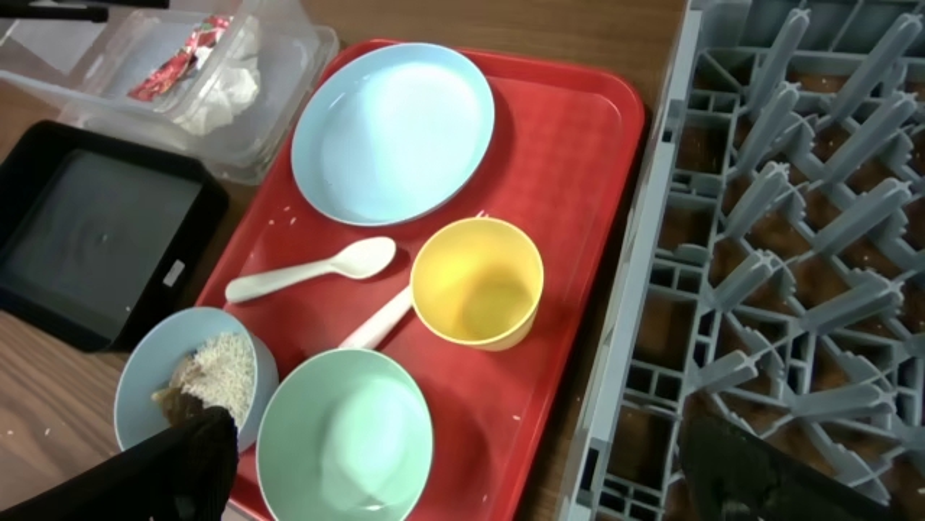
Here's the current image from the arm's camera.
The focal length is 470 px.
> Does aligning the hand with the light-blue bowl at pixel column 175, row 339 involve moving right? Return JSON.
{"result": false}
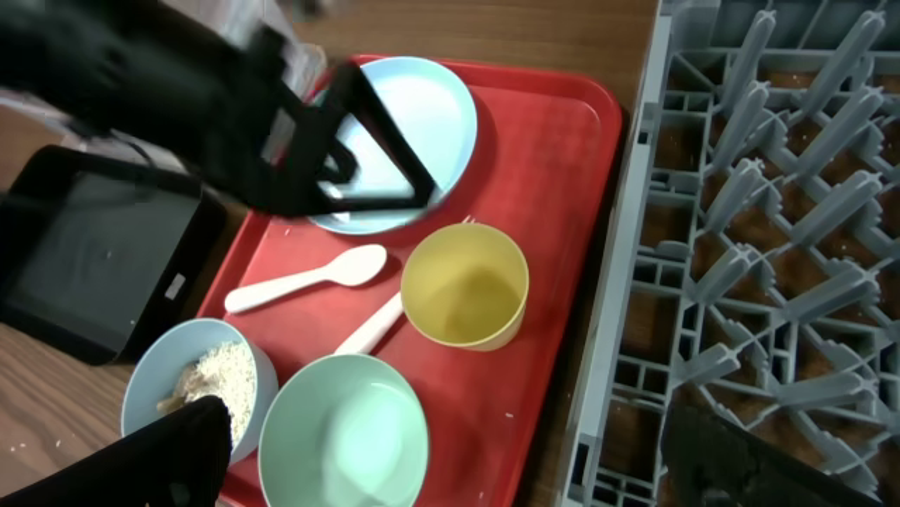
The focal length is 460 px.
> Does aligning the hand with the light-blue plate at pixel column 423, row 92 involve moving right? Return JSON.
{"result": false}
